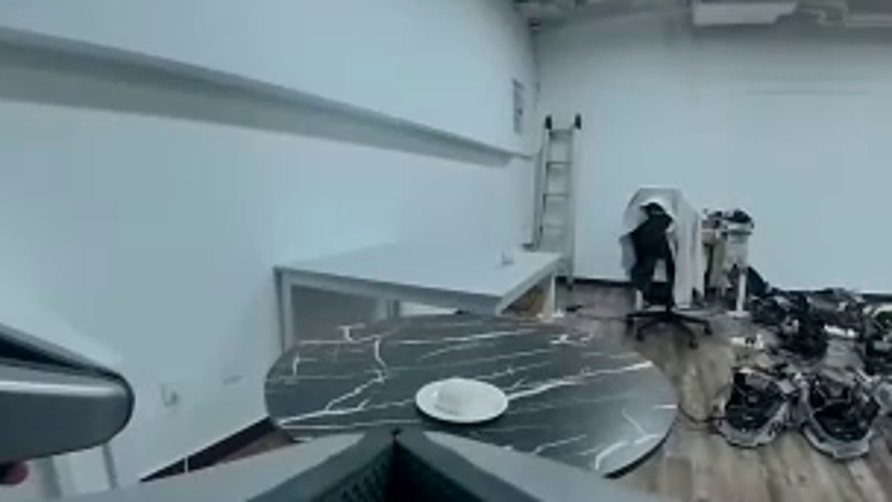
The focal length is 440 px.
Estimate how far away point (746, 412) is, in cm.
165.4
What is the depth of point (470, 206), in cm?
372.8
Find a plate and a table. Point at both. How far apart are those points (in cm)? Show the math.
Plate: at (465, 400), depth ~ 71.7 cm
Table: at (564, 394), depth ~ 73.5 cm
Gap in the image plane ~ 18.5 cm
Depth gap = 73.5 - 71.7 = 1.8 cm
Total distance = sqrt(gap in the image plane**2 + depth gap**2) = sqrt(18.5**2 + 1.8**2) = 18.6 cm
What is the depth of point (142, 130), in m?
1.324
